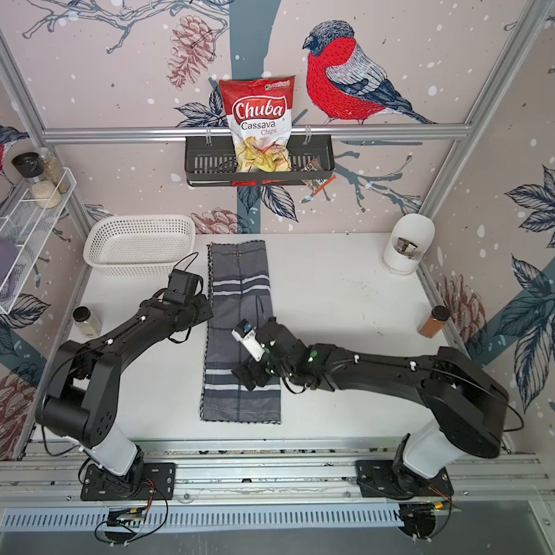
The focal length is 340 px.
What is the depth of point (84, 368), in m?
0.508
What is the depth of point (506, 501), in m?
0.761
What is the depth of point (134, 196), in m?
1.142
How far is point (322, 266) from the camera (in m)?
1.159
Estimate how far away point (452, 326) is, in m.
1.055
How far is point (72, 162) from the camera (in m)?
1.050
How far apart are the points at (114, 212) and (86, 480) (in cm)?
81.9
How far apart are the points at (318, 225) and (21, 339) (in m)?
1.004
